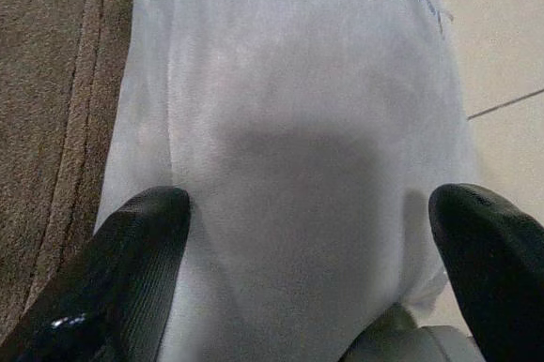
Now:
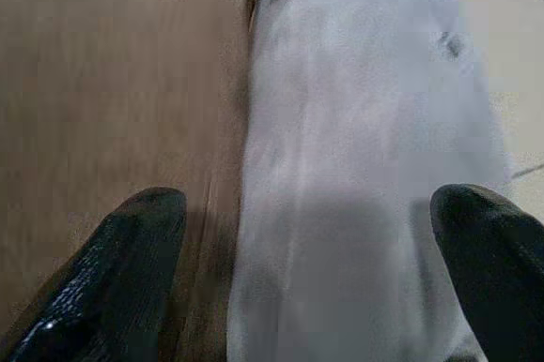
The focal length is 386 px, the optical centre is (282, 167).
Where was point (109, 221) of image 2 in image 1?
on the gripper
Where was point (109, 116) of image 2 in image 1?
out of view
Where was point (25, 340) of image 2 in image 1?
on the gripper
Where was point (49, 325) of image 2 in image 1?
on the gripper
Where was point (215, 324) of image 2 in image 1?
hidden
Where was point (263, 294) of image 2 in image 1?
hidden
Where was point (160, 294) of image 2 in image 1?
on the gripper
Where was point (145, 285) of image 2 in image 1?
on the gripper
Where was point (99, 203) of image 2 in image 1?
out of view
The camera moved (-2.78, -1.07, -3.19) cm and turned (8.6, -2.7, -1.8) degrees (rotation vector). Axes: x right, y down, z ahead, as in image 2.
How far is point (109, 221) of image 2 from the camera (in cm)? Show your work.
Match in image 1: it moves with the camera, so can't triangulate
Estimated depth ≈ 7.9 cm
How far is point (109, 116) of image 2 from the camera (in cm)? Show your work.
Match in image 1: out of view, so can't triangulate
Estimated depth ≈ 12.2 cm
